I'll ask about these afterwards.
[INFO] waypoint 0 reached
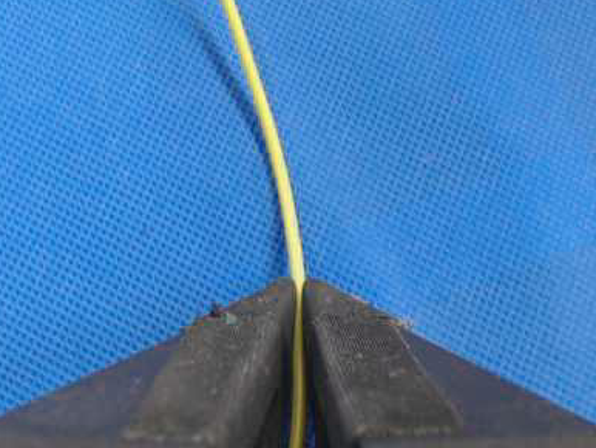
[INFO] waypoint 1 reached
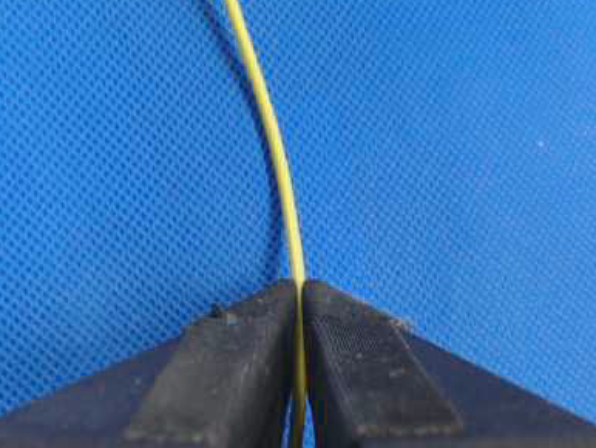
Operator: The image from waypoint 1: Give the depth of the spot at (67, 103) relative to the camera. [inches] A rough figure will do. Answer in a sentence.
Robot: The spot at (67, 103) appears at a camera distance of 6 inches.
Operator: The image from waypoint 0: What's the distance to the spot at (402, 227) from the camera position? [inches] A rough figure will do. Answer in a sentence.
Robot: The image puts the spot at (402, 227) at a depth of 6 inches.
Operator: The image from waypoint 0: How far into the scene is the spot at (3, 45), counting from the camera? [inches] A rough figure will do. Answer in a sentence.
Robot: The estimated depth of the spot at (3, 45) from the camera is 6 inches.
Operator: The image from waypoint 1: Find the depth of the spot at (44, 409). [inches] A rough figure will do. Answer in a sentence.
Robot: The estimated depth of the spot at (44, 409) from the camera is 3 inches.
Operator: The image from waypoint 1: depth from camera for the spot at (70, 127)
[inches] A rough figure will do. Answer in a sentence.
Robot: From the lens, the spot at (70, 127) is about 6 inches away.
